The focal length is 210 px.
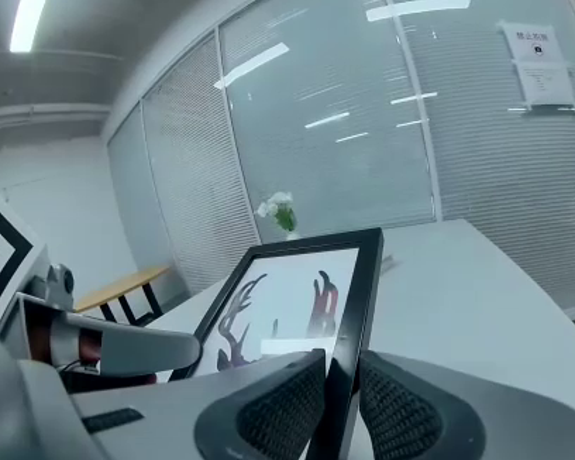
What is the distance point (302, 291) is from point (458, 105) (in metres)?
1.126

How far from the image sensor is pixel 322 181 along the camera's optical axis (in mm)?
1128

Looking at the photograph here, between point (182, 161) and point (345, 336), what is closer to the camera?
point (345, 336)

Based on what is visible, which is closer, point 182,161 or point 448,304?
point 448,304

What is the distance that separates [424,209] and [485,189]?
1.033ft

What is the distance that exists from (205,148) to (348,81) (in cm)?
106.4

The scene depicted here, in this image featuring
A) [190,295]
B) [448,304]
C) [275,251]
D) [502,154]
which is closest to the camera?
[275,251]

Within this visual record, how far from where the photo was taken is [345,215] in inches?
43.26

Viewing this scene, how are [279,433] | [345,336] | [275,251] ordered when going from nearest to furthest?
[279,433] → [345,336] → [275,251]

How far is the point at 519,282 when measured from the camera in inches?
9.57

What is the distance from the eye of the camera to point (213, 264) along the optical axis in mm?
1744

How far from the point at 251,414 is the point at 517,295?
0.435 meters

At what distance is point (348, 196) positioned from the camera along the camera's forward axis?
1.071 meters

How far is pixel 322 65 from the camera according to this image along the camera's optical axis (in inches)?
38.89

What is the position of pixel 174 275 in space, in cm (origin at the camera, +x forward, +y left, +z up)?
(213.5, 118.1, -44.8)

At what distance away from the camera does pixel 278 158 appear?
1233 mm

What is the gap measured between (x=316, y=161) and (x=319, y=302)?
1078mm

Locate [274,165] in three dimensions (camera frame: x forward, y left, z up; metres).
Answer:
(1.259, 0.085, 0.377)

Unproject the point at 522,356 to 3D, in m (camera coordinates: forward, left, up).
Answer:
(0.129, -0.270, -0.151)

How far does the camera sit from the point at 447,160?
0.784 metres

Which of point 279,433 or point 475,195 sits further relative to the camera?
point 475,195

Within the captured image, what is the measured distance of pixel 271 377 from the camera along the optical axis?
77 mm

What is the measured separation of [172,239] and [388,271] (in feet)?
6.538
